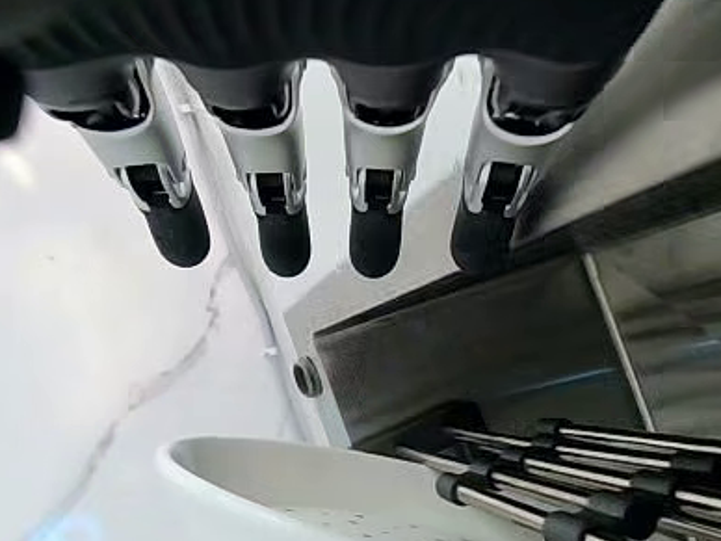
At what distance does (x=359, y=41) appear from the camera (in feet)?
0.205

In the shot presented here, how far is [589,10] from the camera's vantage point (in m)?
0.064

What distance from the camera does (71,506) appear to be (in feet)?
1.522

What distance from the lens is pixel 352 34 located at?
0.062 metres

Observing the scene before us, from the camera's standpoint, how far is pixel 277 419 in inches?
19.90

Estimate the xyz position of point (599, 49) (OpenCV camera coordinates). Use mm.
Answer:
(26, -24, 68)

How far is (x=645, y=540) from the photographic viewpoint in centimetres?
11.8

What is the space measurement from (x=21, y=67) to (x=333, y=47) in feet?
0.113

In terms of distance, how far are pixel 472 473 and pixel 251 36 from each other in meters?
0.155

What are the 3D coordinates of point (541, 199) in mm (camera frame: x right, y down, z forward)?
(52, -20, 173)

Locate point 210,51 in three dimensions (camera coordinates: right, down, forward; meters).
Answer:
(-0.016, -0.024, 0.065)

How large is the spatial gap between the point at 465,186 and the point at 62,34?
78mm

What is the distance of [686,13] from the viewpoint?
117mm

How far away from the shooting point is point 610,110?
143 mm

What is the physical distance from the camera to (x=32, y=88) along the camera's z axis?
70 millimetres
